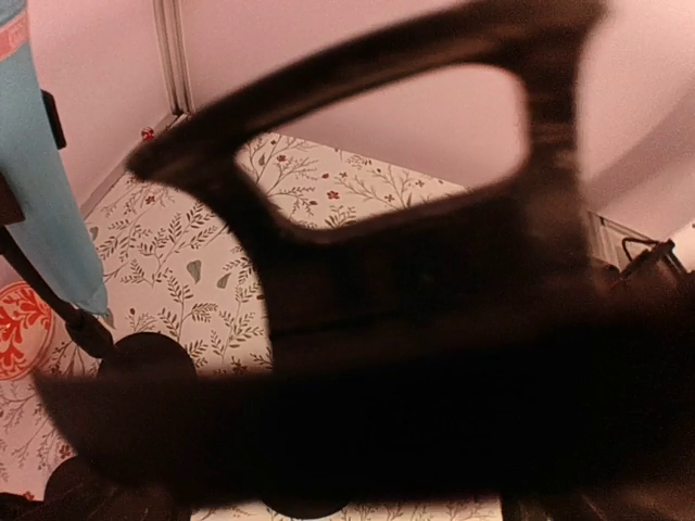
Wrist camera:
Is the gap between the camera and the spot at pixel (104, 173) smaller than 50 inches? Yes.
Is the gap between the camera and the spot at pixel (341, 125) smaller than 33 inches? Yes.
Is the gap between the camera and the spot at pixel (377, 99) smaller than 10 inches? No.
